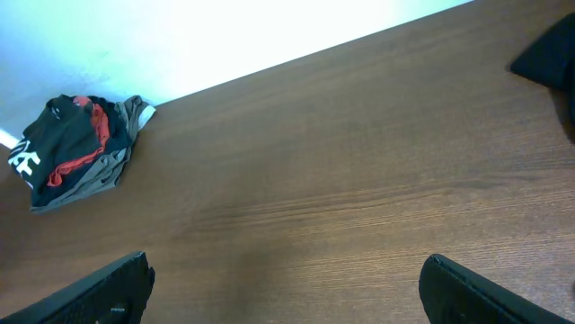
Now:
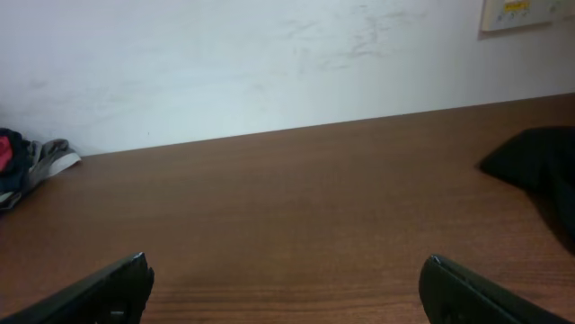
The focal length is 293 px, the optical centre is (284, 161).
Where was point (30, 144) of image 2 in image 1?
[115, 105]
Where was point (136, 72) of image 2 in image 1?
[180, 25]
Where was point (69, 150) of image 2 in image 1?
[144, 104]
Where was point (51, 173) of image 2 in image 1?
[140, 126]
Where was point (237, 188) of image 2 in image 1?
[296, 118]
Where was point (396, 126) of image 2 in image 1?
[432, 29]
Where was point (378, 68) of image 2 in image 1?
out of view
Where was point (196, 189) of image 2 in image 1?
[262, 124]
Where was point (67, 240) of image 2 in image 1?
[184, 178]
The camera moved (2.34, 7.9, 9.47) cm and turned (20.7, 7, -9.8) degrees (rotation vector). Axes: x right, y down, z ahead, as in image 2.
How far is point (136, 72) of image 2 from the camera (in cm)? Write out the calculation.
In image 1: (180, 25)
Lens distortion: small
Corrected for the turn = (180, 25) rotated by (-20.7, -7, 9.8) degrees = (166, 119)
Parallax in y = 119 - 72 = 47 px
Pixels from centre = 119 - 161 = -42 px
Depth = (focal length * move down - pixels from centre * move ahead) / parallax = (293 * 7.9 - (-42) * 9.47) / 47 = (2314.7 - (-397.74)) / 47 = 2712.44 / 47 = 57.7 cm
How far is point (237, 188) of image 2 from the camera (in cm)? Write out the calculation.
In image 1: (296, 118)
Lens distortion: small
Corrected for the turn = (296, 118) rotated by (-20.7, -7, 9.8) degrees = (258, 224)
Parallax in y = 224 - 188 = 36 px
Pixels from centre = 224 - 161 = 63 px
Depth = (focal length * move down - pixels from centre * move ahead) / parallax = (293 * 7.9 - 63 * 9.47) / 36 = (2314.7 - 596.61) / 36 = 1718.09 / 36 = 47.7 cm
